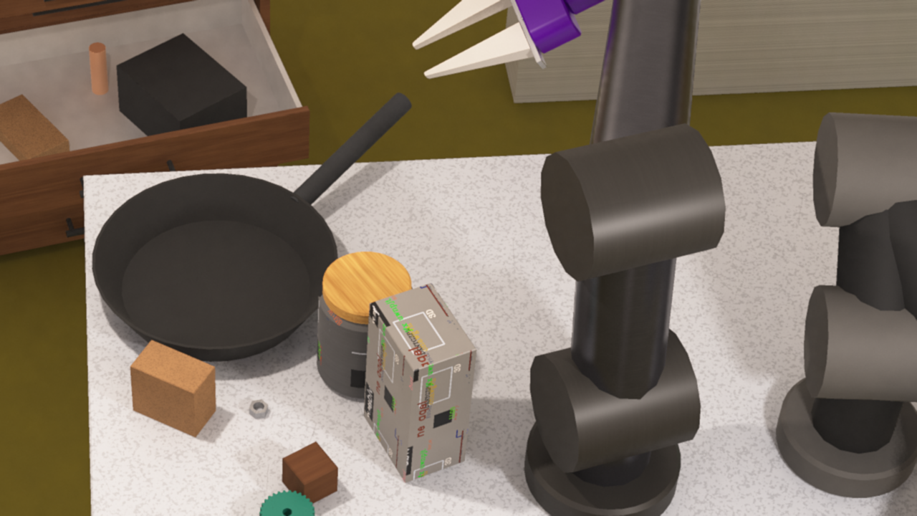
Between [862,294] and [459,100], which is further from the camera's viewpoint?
[459,100]

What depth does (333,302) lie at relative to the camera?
1.954 meters

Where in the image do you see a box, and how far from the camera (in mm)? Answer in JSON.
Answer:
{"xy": [173, 388], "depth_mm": 1948}

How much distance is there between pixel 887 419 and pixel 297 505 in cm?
54.4

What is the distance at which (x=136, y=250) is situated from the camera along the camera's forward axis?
214.0 centimetres

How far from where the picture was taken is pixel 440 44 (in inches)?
146.73

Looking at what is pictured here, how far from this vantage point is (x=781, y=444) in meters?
2.007

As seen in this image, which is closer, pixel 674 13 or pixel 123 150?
pixel 674 13

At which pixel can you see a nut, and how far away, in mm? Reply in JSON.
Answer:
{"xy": [258, 413], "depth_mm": 2000}

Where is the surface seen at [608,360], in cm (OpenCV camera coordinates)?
(12.9, 8.8, 182.6)

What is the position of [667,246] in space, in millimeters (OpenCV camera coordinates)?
(170, -9, 1737)

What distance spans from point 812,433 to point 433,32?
22.91 inches

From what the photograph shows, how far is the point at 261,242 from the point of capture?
2.161 meters

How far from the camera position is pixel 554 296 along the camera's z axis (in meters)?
2.141

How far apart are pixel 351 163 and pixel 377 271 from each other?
0.772ft

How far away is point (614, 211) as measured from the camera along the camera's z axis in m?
1.705

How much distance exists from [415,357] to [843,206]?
40.2 centimetres

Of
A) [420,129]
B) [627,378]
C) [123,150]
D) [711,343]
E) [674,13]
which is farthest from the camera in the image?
[420,129]

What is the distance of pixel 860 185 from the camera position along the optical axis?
1.872 meters
